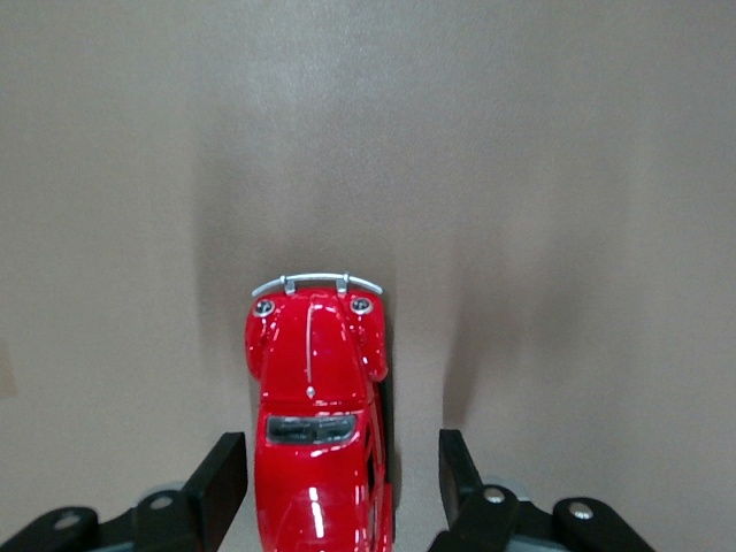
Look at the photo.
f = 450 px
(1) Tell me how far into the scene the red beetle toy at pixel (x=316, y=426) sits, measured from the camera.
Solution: About 13.1 cm
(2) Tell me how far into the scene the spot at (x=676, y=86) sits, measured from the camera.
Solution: About 14.2 cm
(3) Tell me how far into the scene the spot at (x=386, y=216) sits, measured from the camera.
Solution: About 15.3 cm
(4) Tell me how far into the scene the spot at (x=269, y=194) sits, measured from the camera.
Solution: About 15.3 cm
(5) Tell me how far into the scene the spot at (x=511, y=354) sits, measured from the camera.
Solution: About 15.8 cm
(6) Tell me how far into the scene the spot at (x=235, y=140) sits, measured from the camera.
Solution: About 15.1 cm
